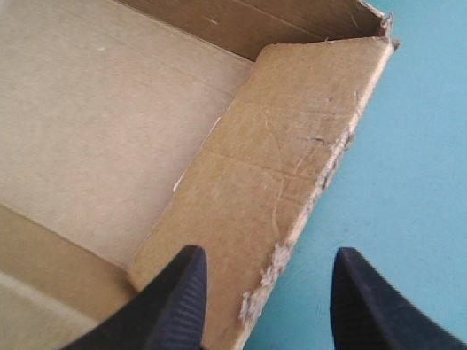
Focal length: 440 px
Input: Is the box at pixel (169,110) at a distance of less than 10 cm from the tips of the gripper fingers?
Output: No
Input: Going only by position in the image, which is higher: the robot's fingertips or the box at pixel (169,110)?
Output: The box at pixel (169,110)
